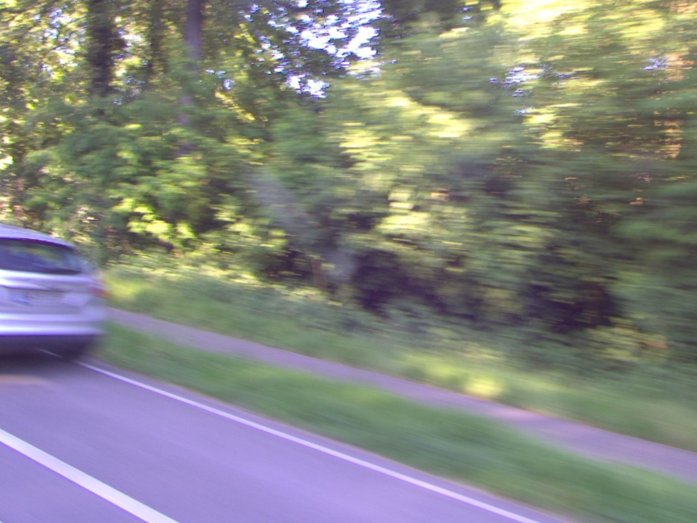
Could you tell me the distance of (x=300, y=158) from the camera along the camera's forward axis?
12.8 m

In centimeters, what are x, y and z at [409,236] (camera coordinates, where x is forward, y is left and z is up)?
(1168, -124, 48)

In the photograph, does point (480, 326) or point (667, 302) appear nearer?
point (667, 302)

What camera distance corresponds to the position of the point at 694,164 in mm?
9050

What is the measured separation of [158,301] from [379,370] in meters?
6.37

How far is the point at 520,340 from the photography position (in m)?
10.3

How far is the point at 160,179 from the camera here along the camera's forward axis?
1546cm

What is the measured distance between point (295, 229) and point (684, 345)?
8024 mm

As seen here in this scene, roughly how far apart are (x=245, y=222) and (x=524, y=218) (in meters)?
7.57

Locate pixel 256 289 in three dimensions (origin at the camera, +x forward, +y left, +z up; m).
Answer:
(15.10, 2.30, -0.70)

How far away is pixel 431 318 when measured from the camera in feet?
35.4

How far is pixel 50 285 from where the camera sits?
6294 millimetres

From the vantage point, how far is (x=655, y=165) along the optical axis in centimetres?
1000

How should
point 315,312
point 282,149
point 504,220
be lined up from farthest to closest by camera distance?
1. point 282,149
2. point 315,312
3. point 504,220

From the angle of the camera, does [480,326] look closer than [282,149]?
Yes

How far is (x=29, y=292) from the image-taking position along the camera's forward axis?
6179 millimetres

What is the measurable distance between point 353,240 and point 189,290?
4.92 metres

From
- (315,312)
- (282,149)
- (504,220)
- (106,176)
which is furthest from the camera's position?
(106,176)

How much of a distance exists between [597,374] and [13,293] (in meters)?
8.27

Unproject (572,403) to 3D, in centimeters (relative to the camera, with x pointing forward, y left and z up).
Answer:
(803, -321, -196)

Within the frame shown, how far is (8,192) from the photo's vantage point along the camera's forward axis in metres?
23.3

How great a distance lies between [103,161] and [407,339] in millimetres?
11076
